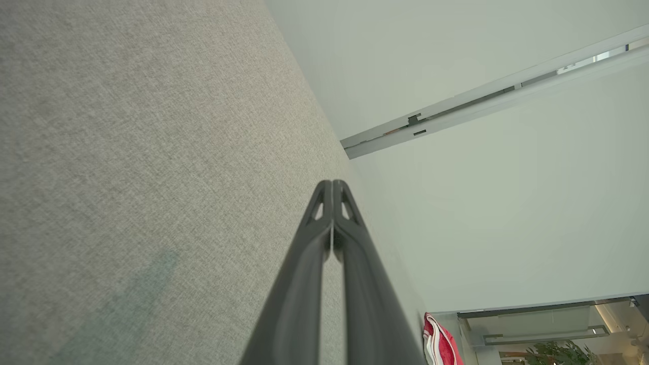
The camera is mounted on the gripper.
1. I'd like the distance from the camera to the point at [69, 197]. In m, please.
about 0.109 metres
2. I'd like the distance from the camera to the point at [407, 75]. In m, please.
about 0.626 metres
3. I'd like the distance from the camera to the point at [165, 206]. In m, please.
about 0.145 metres
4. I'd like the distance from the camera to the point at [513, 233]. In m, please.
about 0.834 metres
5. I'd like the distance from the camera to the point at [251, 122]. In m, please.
about 0.233 metres
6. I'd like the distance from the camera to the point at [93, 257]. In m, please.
about 0.111 metres
